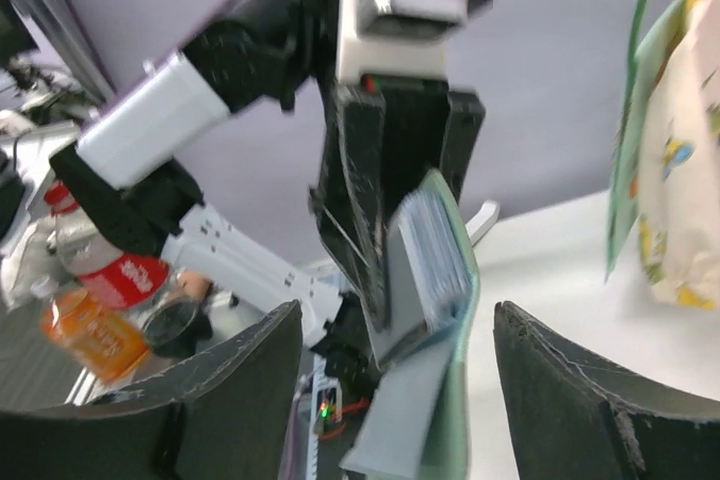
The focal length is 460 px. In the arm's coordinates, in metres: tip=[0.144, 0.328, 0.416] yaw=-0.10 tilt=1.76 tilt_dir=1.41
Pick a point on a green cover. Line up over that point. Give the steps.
Green cover: pixel (442, 453)
Spot straight below the gripper: (441, 417)
Error right in the picture ≈ -0.003 m
Error up in the picture ≈ -0.009 m
Picture right, in the arm's axes = (cos(yaw), sin(yaw)) = (cos(-0.10), sin(-0.10)) = (0.995, -0.100)
Picture up, in the arm's axes = (-sin(yaw), cos(yaw)) = (0.100, 0.995)
Move = error right * picture right + error up * picture up = -0.003 * (0.995, -0.100) + (-0.009) * (0.100, 0.995) = (-0.004, -0.009) m
Goal = tip + move = (0.144, 0.328) + (-0.004, -0.009) = (0.140, 0.319) m
Distance to move = sqrt((-0.004)^2 + (-0.009)^2) = 0.010 m
Lined up before moving (within 0.02 m)? 0.010 < 0.02, so yes
